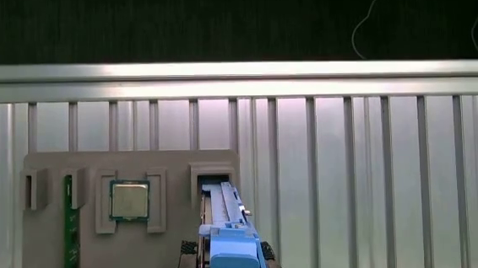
Give me the width of the processor chip, please. (Unit: m) Answer in JSON. -> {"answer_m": 0.037}
Which is nearer in depth, the processor chip or the disk? Answer in JSON. -> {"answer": "disk"}
Tell me the distance between the camera and the green memory stick. (Unit: m) Answer in JSON. -> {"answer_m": 0.297}
